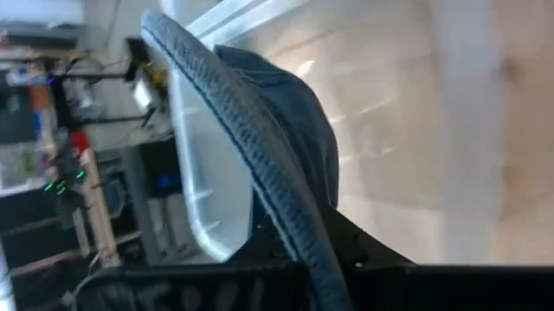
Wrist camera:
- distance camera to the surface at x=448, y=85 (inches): 8.9
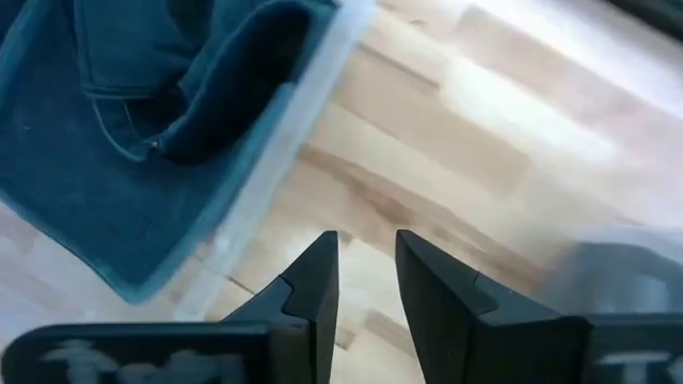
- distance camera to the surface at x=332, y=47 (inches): 11.5
